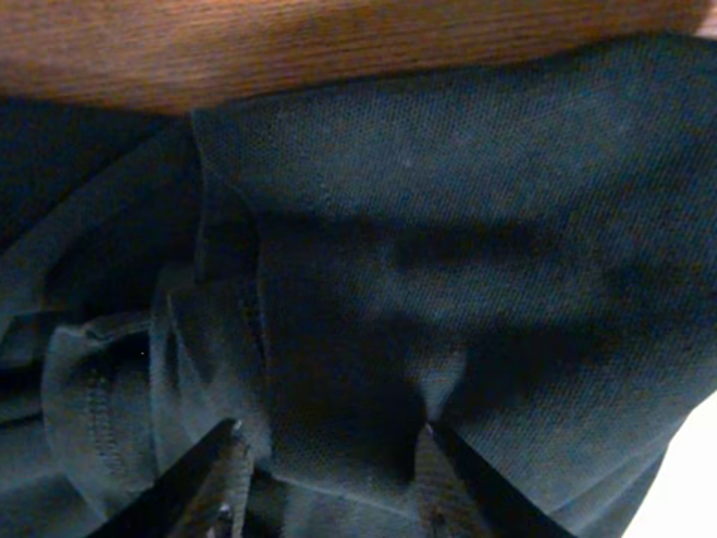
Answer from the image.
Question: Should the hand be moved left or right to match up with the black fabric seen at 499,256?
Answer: The answer is right.

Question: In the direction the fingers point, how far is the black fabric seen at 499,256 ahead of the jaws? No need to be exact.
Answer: 2 cm in the pointing direction.

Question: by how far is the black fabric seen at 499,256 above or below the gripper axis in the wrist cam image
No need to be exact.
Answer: Moving 3 cm up aligns it.

